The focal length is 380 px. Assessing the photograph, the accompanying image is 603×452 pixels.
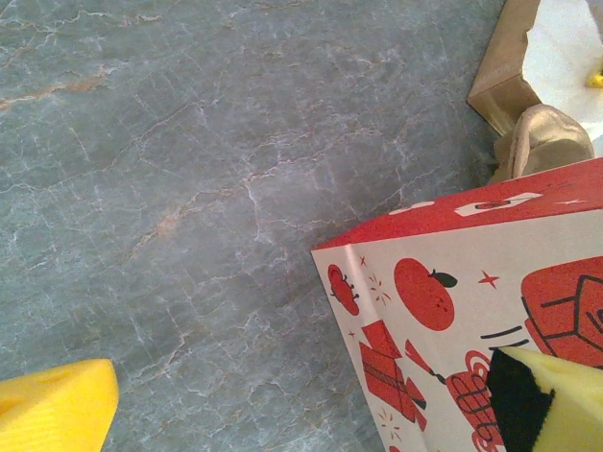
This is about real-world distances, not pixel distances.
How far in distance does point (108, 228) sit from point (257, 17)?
19.4 cm

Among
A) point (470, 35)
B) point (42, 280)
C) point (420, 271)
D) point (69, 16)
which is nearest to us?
point (420, 271)

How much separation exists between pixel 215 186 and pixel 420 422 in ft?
0.658

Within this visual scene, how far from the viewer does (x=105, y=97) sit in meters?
0.235

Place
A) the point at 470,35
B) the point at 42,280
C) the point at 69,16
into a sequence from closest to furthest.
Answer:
the point at 42,280 < the point at 69,16 < the point at 470,35

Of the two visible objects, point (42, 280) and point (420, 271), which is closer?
point (420, 271)

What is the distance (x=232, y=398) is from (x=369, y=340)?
98 mm

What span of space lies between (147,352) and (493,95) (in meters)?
0.372

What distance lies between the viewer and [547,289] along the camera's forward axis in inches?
5.07

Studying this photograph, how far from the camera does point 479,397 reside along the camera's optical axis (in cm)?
17.5

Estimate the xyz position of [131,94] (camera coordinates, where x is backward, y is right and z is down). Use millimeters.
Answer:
(-243, -111, -85)

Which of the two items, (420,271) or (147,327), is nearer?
(420,271)

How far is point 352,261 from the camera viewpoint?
0.781ft

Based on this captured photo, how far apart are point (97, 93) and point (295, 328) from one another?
0.203 metres

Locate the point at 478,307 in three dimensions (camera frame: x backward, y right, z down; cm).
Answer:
(-15.8, 7.4, 3.4)

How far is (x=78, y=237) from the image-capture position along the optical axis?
0.718 ft

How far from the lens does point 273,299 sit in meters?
0.267

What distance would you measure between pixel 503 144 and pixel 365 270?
21.7 centimetres

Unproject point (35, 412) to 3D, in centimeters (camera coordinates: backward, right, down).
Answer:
(-6.7, -4.8, 3.4)

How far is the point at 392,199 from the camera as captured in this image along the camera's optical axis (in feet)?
1.069

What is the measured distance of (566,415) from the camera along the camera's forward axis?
0.068m

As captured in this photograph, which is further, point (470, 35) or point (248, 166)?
point (470, 35)

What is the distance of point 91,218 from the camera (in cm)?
22.3
